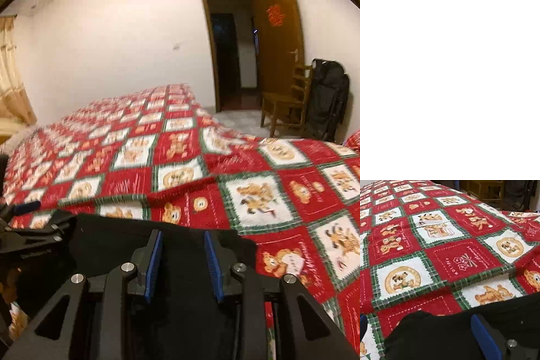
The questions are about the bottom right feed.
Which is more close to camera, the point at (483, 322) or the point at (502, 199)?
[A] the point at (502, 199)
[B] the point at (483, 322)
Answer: B
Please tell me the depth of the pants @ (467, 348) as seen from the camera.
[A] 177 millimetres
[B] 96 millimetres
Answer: B
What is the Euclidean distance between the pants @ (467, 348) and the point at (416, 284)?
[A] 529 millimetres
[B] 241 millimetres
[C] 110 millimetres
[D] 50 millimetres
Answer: C
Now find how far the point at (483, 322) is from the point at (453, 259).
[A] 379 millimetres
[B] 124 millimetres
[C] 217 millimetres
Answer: B
